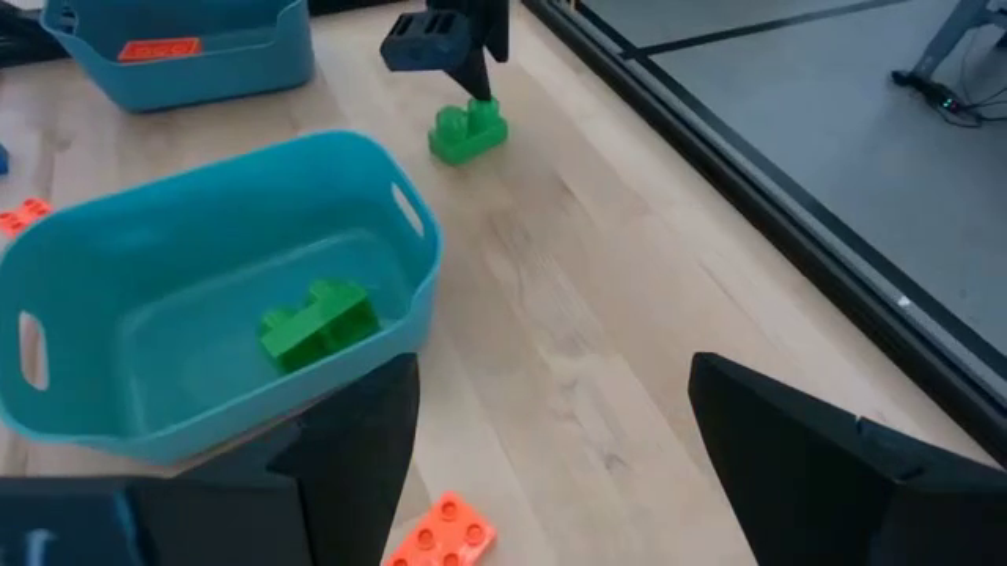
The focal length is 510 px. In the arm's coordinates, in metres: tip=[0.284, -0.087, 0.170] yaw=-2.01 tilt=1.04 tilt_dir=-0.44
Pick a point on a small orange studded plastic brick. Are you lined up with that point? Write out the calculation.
Small orange studded plastic brick: at (452, 535)
Where the gripper would land if lowered straight down: (523, 556)
Gap right in the image ~ -0.034 m
Gap up in the image ~ 0.004 m
Image right, in the arm's axes = (cos(yaw), sin(yaw)) = (cos(-2.01), sin(-2.01)) = (-0.425, -0.905)
Image up, in the arm's axes = (-sin(yaw), cos(yaw)) = (0.905, -0.425)
Move = gap right * image right + gap up * image up = -0.034 * (-0.425, -0.905) + 0.004 * (0.905, -0.425) = (0.018, 0.029) m
New position = tip + move = (0.284, -0.087) + (0.018, 0.029) = (0.302, -0.058) m
Distance to move = sqrt(0.018**2 + 0.029**2) = 0.034 m
Lined up (within 0.02 m)? 0.034 >= 0.02, so no
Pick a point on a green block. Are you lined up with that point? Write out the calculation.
Green block: at (466, 134)
Where the gripper would land if lowered straight down: (523, 556)
Gap right in the image ~ -0.044 m
Gap up in the image ~ 0.306 m
Image right, in the arm's axes = (cos(yaw), sin(yaw)) = (cos(-2.01), sin(-2.01)) = (-0.425, -0.905)
Image up, in the arm's axes = (-sin(yaw), cos(yaw)) = (0.905, -0.425)
Move = gap right * image right + gap up * image up = -0.044 * (-0.425, -0.905) + 0.306 * (0.905, -0.425) = (0.296, -0.090) m
New position = tip + move = (0.284, -0.087) + (0.296, -0.090) = (0.580, -0.177) m
Distance to move = sqrt(0.296**2 + (-0.090)**2) = 0.309 m
Lined up (within 0.02 m)? 0.309 >= 0.02, so no
